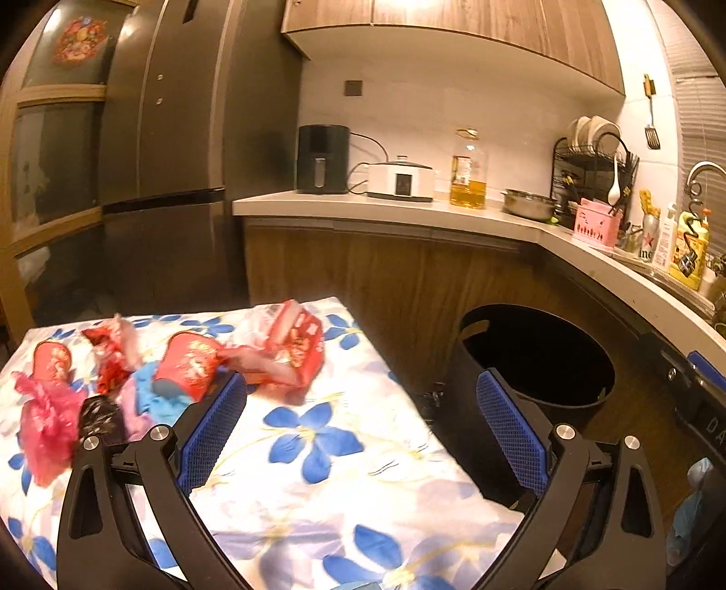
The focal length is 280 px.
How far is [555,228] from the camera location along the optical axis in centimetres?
85.3

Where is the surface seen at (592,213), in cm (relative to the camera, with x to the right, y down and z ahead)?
(70.6, -25.5, 61.0)

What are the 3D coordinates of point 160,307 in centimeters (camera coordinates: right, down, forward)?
(-79.0, 4.2, 89.8)

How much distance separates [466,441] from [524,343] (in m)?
0.205

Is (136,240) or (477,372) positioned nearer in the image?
(477,372)

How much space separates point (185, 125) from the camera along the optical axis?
0.609m

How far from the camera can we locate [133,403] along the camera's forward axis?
18.4 cm

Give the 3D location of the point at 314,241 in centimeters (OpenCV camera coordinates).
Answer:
(-14.5, -17.4, 85.4)

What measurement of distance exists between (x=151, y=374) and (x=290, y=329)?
18.9cm

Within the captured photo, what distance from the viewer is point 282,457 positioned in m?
0.216

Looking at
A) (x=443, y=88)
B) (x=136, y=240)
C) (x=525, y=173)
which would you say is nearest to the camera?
(x=136, y=240)

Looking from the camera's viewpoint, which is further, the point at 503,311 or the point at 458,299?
the point at 458,299

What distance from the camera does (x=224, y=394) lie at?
0.089 meters

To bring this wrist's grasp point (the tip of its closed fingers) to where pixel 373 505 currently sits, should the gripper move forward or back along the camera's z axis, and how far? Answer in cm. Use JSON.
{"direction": "forward", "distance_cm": 5.1}

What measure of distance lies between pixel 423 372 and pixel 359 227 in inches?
22.53

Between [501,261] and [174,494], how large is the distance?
0.903m

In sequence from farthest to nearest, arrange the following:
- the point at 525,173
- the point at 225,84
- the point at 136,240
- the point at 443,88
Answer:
the point at 525,173 → the point at 443,88 → the point at 136,240 → the point at 225,84

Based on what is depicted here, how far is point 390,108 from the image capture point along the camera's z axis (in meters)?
1.107

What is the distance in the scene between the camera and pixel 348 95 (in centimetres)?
110.4

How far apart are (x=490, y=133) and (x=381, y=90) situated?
0.563m

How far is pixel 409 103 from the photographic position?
1.085 metres

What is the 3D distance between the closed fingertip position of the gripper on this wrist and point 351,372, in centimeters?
23.4

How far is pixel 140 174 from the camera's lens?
2.251 ft

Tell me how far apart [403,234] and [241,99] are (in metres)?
0.711

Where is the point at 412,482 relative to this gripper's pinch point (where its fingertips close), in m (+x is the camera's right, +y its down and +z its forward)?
(0.046, 0.130, 0.076)

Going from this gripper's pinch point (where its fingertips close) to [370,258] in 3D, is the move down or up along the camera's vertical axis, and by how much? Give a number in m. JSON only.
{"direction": "up", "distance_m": 0.153}

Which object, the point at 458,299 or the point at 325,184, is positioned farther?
the point at 325,184
